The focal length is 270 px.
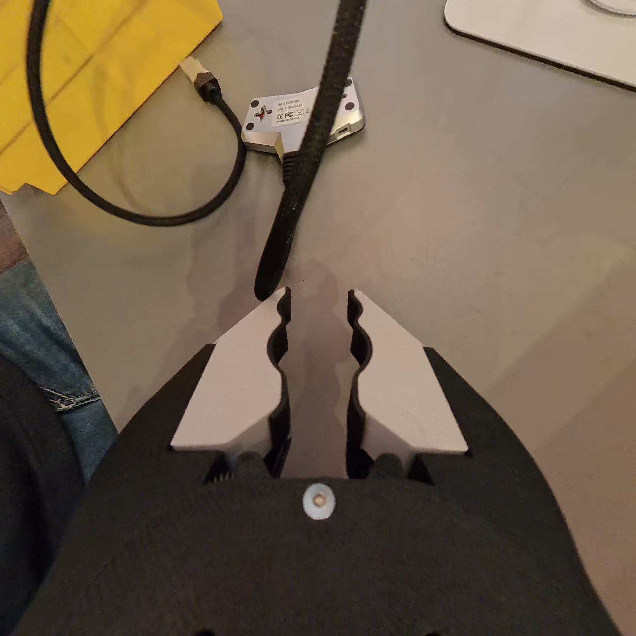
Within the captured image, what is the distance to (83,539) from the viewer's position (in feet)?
0.16

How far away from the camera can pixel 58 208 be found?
284 millimetres

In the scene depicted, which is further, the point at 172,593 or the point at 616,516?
the point at 616,516

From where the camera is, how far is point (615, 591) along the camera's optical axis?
0.12m

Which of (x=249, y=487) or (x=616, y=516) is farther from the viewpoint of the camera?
(x=616, y=516)

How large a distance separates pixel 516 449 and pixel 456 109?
234 mm

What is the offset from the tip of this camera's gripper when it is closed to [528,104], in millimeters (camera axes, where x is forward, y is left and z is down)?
(31, -144, -131)

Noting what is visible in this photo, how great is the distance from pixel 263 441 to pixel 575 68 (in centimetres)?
29.5

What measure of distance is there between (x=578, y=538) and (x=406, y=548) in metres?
0.15

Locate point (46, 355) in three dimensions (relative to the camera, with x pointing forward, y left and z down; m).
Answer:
(0.265, 0.270, 0.037)

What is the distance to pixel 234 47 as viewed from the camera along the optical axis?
275mm

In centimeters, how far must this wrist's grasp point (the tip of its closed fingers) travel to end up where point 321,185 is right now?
10.7

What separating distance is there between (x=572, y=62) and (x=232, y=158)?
0.26 m

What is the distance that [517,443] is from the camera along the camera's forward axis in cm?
6.4

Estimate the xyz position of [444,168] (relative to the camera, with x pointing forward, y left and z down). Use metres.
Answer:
(0.188, -0.089, -0.105)

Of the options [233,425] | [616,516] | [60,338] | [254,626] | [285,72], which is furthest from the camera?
[60,338]

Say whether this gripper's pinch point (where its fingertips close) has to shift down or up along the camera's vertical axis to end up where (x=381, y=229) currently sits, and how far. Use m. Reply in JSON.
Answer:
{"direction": "up", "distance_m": 0.048}

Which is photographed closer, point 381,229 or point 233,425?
point 233,425

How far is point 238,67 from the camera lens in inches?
10.47

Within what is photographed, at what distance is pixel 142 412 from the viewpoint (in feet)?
0.23

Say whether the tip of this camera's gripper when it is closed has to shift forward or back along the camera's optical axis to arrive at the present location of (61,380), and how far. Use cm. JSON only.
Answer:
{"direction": "forward", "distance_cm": 10.2}

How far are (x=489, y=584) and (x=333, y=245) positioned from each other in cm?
18.2

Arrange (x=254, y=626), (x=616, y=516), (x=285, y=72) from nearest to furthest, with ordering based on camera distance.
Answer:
(x=254, y=626) < (x=616, y=516) < (x=285, y=72)

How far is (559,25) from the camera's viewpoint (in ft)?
0.61

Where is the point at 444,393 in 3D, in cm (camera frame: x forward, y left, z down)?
(7.6, -3.6, 2.1)

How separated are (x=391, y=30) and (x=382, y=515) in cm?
33.9

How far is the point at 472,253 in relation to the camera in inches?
6.69
